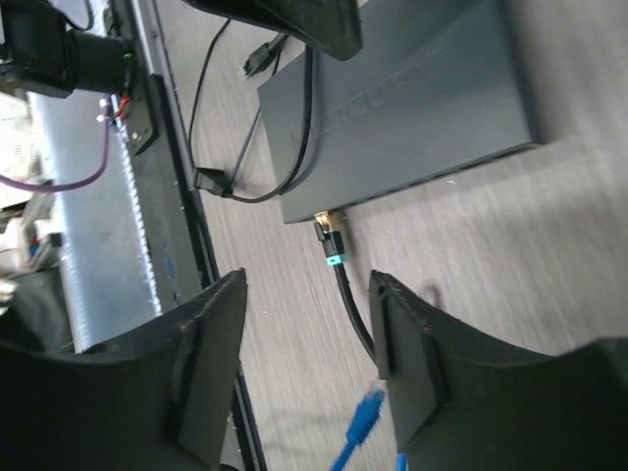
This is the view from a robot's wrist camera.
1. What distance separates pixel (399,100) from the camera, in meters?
0.193 m
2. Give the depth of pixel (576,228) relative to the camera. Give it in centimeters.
16.7 cm
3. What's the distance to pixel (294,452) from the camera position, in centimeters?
32.6 cm
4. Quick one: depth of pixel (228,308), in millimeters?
122 mm
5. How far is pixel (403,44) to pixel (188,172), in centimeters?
28.6 cm
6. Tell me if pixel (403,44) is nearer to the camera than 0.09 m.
no
